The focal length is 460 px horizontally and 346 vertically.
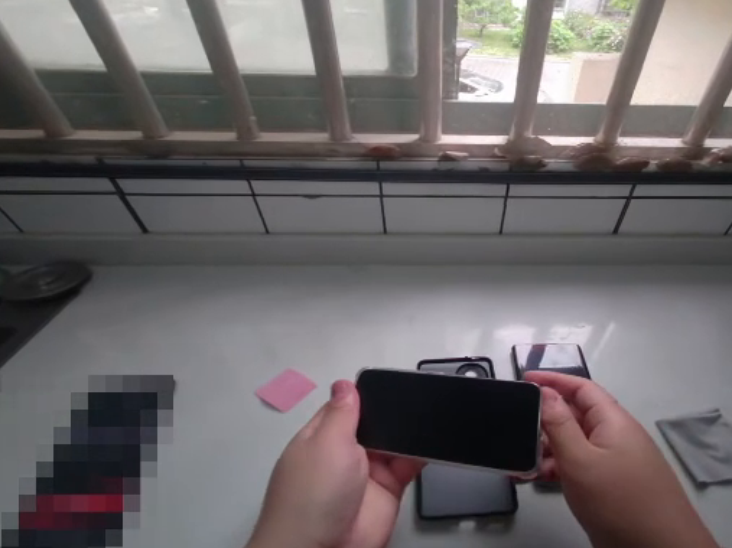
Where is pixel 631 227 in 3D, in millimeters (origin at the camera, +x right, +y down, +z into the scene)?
(345, -78, 549)

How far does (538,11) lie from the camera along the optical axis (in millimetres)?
348

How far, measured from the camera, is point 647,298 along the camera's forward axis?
542mm

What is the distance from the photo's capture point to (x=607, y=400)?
12.63 inches

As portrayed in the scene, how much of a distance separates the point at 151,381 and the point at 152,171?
0.295 m

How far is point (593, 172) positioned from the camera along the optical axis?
0.476m

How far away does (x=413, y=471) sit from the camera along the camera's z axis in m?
0.355

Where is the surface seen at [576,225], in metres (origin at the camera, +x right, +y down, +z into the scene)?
(0.271, -0.082, 0.555)

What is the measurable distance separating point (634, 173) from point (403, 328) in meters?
0.362

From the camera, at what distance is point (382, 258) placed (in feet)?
2.029

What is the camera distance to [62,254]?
2.244 ft

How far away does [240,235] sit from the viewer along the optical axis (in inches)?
25.08

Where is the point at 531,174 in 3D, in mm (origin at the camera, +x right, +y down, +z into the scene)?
(189, -152, 496)

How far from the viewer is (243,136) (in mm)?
523

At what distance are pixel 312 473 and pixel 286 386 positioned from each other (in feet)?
0.610
